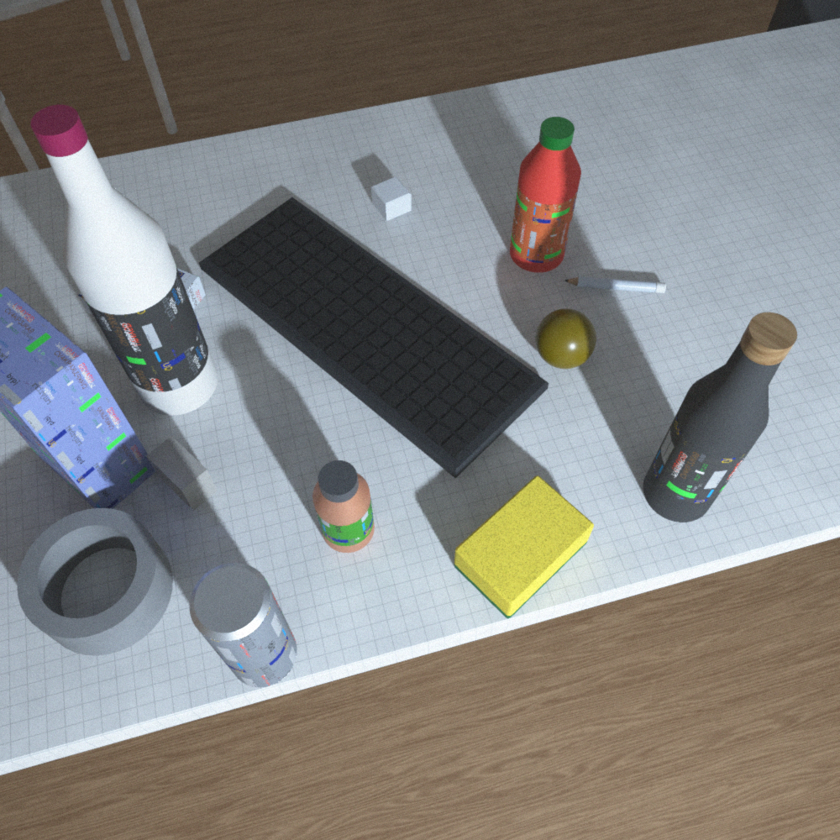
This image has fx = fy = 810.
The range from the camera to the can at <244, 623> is 520 mm.
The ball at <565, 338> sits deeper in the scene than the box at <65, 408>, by 146 mm.
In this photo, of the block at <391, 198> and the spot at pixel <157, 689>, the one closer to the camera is the spot at pixel <157, 689>.
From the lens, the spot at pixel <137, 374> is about 704 mm away.
